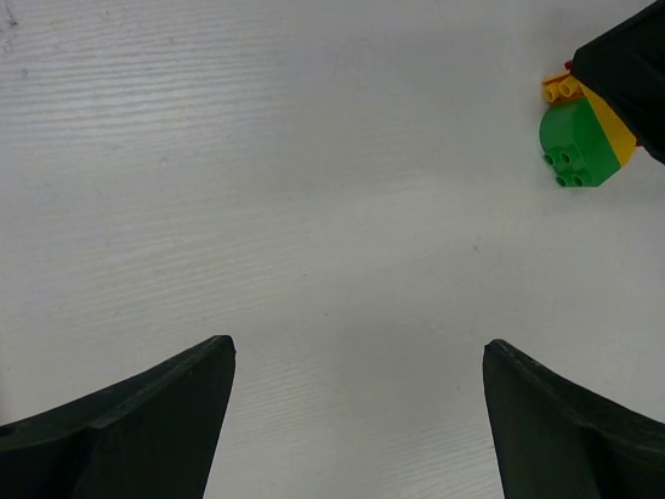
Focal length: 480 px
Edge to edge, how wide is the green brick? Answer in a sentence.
My estimate is 4 centimetres.
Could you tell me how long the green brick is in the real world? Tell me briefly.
About 5 centimetres.
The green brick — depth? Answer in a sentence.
The depth is 26 centimetres.
